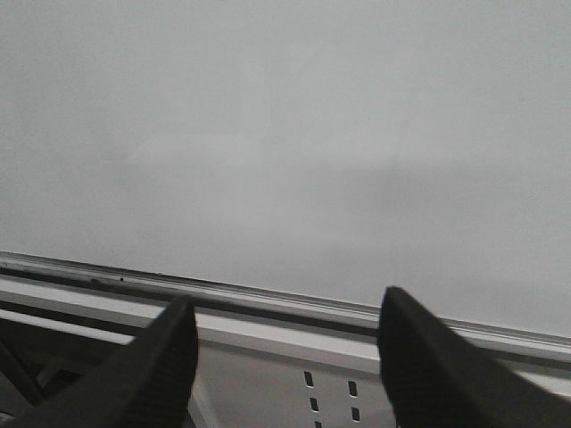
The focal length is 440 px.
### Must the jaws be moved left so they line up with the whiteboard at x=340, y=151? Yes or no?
no

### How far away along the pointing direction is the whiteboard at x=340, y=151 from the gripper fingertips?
5.2 inches

